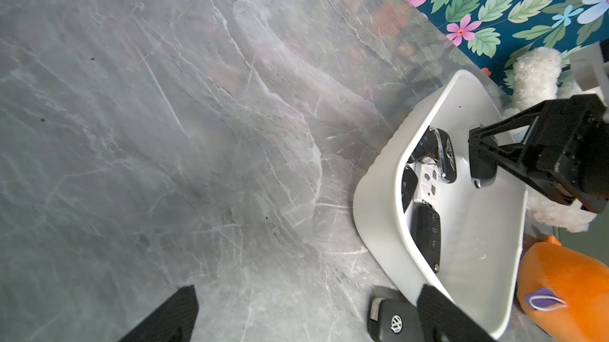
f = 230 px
Query: I'm aiming for the black car key at x=483, y=172: left or right from here?
Result: Hmm, right.
Query: What's the distance to the black car key at x=483, y=172 from the camera position?
Result: 9.8 in, roughly.
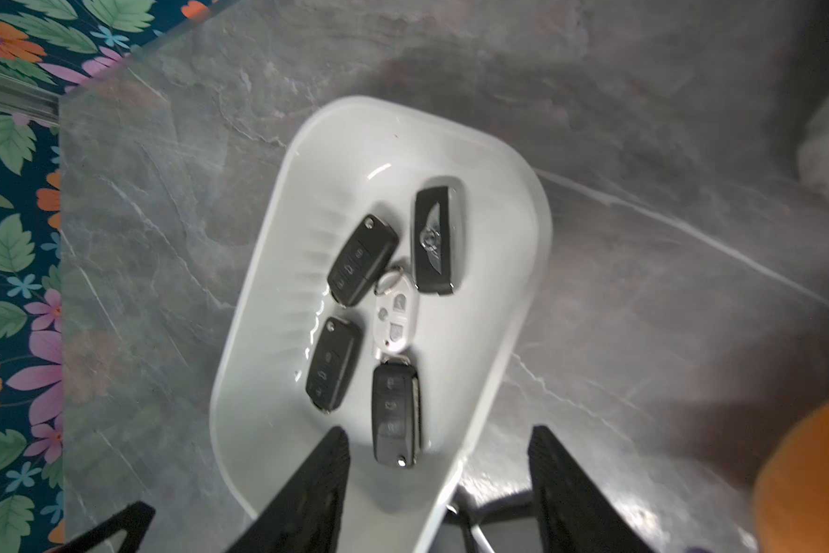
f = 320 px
Query: I'm aiming for the storage box at x=252, y=413: left or right from here?
Result: Hmm, left.
Query: What's the distance to the storage box at x=252, y=413 from the camera position?
Result: 8.3 in, roughly.
